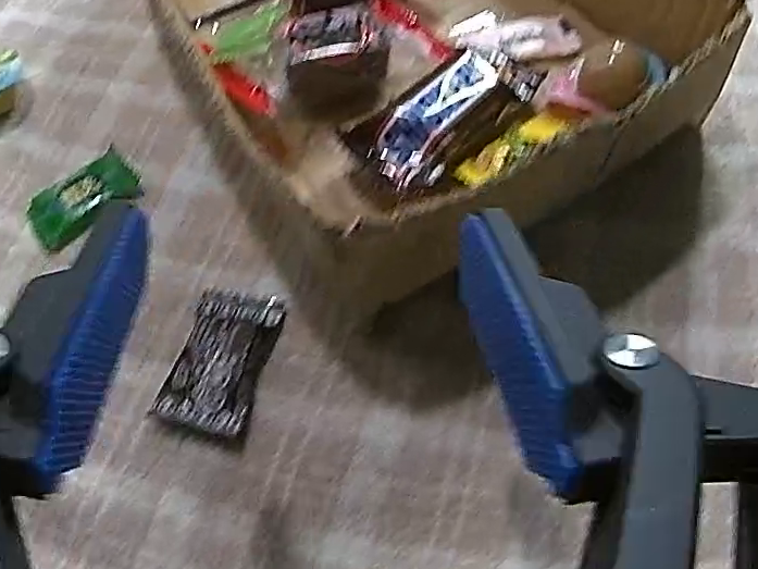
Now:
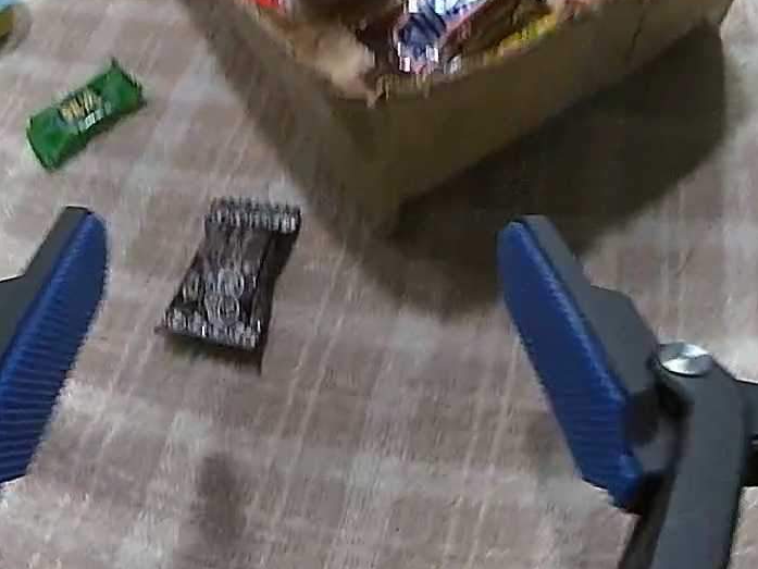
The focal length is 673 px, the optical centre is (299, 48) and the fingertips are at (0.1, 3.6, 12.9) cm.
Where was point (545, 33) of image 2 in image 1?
[523, 151]
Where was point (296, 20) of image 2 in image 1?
[288, 116]
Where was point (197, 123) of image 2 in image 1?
[191, 214]
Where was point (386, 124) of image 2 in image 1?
[362, 251]
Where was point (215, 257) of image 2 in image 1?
[203, 348]
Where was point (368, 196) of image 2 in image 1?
[348, 298]
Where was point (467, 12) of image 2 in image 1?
[450, 118]
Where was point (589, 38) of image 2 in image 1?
[561, 167]
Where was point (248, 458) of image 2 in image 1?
[229, 533]
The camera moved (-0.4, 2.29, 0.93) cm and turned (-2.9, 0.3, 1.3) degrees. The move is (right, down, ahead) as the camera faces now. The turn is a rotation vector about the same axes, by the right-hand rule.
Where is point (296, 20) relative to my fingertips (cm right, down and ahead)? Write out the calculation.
Match in image 1: (288, 116)
Lens distortion: small
With the camera's turn undone = (288, 116) rotated by (2.9, -0.3, -1.3) degrees = (286, 82)
Disparity in y = 82 − 20 = 62 px
Pixels from centre = 82 − 48 = 34 px
Depth = (focal length × move down − pixels from centre × move ahead) / disparity = (673 × 2.29 − 34 × 0.93) / 62 = (1541.17 − 31.62) / 62 = 1509.55 / 62 = 24.3 cm
Right of the camera = (x − centre x) × depth / focal length = (296 − 299) × 24.3 / 673 = -0.1 cm
Down from the camera = (y − centre y) × depth / focal length = (20 − 48) × 24.3 / 673 = -1.0 cm
From the fingertips = (right, down, depth) − fingertips = (-0.1, -1.0, 24.3) − (0.1, 3.6, 12.9) = (-0.2, -4.6, 11.4) cm
Would closing now pinch that exact spot? no
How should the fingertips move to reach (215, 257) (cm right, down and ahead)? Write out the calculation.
Match in image 1: (203, 348)
Lens distortion: too large to triangulate
Depth ≈ 18.1 cm
Right of the camera ≈ -2.4 cm
Down from the camera ≈ 5.9 cm
From the fingertips = (right, down, depth) − fingertips = (-2.4, 5.9, 18.1) − (0.1, 3.6, 12.9) = (-2.5, 2.3, 5.2) cm
Would closing now pinch that exact spot? no
